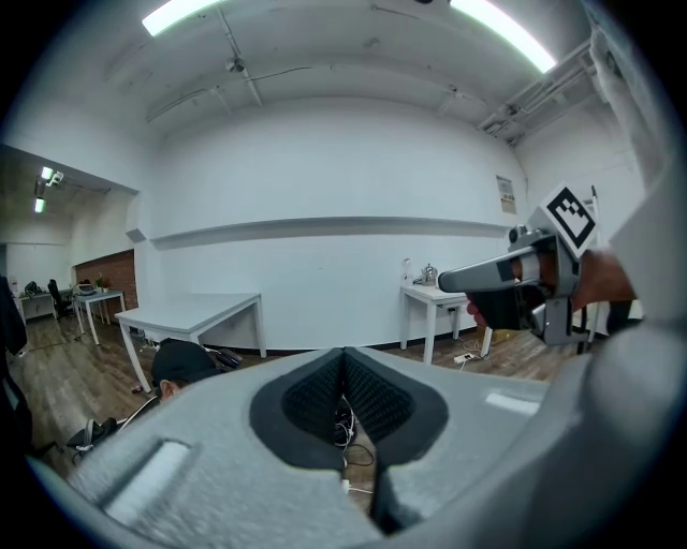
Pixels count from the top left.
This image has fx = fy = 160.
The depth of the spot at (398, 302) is 176 centimetres.
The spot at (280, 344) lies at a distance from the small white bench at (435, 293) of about 170 centimetres.
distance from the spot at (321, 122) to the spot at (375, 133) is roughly 62 centimetres
